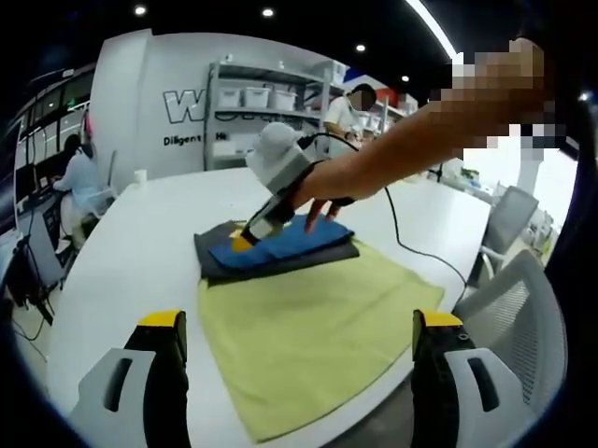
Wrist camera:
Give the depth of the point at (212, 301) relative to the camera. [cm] ~24.3 cm.
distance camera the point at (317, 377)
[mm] ~162 mm.
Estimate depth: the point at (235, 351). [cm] ~18.2 cm.
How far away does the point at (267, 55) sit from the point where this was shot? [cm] ~216.8 cm.
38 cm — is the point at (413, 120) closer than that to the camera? Yes.
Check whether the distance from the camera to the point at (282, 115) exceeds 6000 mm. No.
